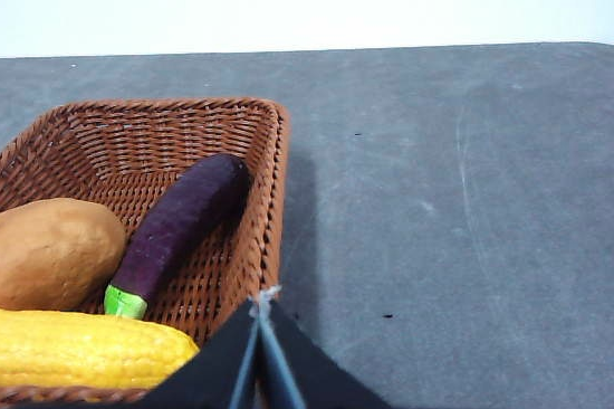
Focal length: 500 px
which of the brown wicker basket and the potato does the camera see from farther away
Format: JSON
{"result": "brown wicker basket"}

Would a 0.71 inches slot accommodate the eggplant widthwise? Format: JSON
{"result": false}

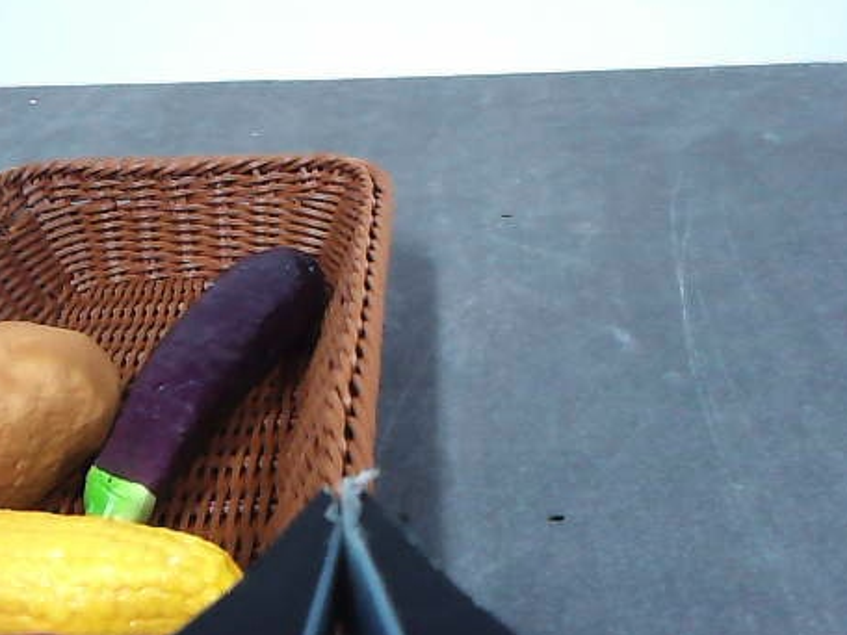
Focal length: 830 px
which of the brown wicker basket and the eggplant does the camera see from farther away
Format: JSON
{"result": "brown wicker basket"}

